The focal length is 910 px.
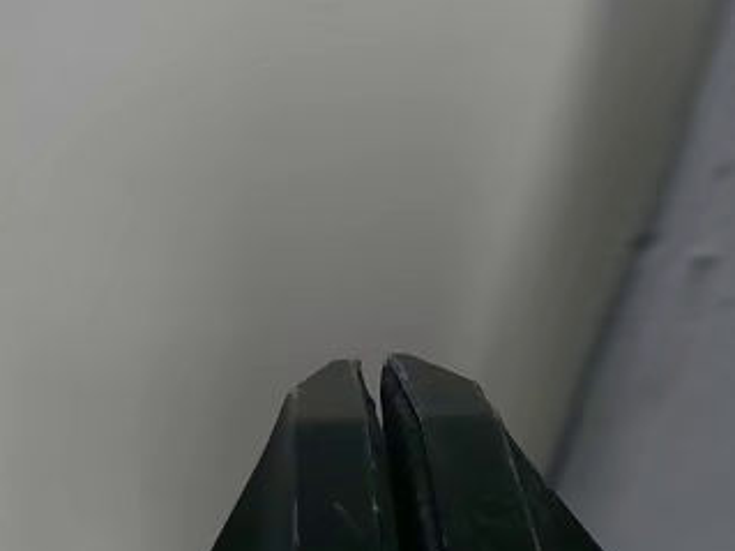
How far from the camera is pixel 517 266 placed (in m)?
0.130

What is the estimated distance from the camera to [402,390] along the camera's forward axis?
0.274 ft

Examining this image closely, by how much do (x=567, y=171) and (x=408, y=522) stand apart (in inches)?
2.64

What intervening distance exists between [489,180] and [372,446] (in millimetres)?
65

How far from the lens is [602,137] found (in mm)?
120

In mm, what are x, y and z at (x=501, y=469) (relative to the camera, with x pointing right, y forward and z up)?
(11, 73, -15)

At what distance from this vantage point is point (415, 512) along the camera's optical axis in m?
0.069

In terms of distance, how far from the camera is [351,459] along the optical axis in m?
0.073

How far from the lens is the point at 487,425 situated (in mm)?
78

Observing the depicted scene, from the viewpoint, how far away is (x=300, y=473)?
72 millimetres

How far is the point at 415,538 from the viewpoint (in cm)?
6.8

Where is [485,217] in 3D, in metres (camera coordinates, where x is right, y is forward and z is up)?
(0.017, 0.133, 0.008)

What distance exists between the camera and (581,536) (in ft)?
0.227

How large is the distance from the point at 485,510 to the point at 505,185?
70 millimetres

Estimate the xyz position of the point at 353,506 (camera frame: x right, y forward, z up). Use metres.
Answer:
(-0.001, 0.069, -0.018)
